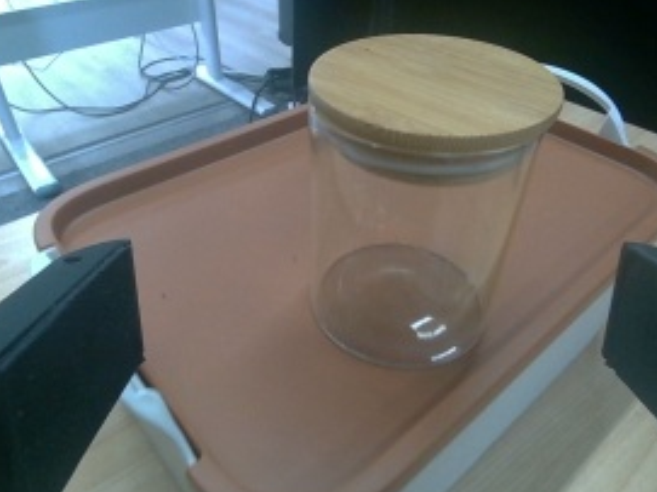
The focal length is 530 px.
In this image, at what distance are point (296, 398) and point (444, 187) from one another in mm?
78

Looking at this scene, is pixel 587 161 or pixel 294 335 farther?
pixel 587 161

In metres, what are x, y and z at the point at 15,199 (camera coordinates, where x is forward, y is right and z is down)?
(1.472, -0.883, -0.131)

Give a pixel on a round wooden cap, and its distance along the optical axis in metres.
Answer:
[435, 90], 0.134 metres

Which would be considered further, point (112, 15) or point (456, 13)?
point (112, 15)

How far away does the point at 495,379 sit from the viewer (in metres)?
0.156

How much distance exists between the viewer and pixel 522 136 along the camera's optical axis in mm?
121

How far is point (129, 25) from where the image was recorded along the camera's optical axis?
1.724 meters

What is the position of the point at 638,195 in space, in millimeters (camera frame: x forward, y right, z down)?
(243, 144, -24)

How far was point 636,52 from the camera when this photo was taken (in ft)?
2.776

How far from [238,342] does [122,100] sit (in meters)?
2.021

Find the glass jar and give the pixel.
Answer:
(425, 199)

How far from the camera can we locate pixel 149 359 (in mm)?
170

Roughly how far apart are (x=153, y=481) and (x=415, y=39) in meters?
0.207

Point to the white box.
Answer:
(493, 422)

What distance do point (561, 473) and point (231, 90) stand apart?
6.573 feet

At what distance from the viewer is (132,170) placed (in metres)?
0.239

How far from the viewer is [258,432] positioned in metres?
0.151

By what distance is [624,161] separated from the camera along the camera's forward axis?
0.858ft

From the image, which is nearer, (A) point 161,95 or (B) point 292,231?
(B) point 292,231
